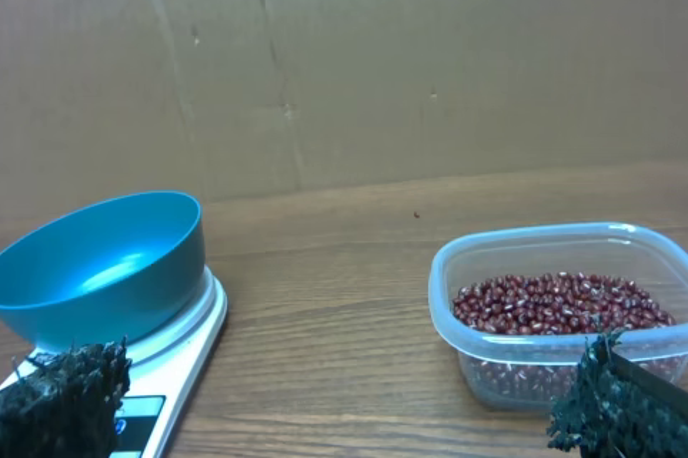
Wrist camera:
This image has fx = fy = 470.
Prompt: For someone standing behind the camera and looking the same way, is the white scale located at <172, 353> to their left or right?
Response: Left

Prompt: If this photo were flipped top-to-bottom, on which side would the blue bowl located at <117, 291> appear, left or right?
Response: Left

